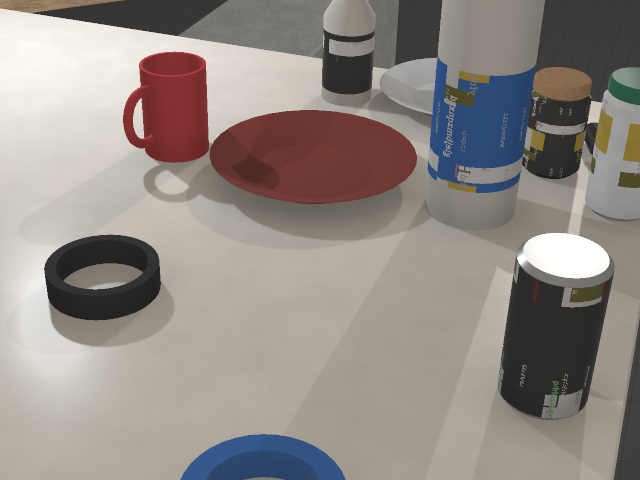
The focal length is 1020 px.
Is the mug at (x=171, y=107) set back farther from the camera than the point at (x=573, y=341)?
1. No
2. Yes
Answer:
2
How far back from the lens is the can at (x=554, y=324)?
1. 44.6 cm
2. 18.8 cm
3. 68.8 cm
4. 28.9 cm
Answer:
3
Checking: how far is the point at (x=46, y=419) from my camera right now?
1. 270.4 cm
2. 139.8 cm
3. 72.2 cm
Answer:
3
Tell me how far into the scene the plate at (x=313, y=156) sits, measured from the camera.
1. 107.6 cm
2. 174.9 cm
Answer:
1
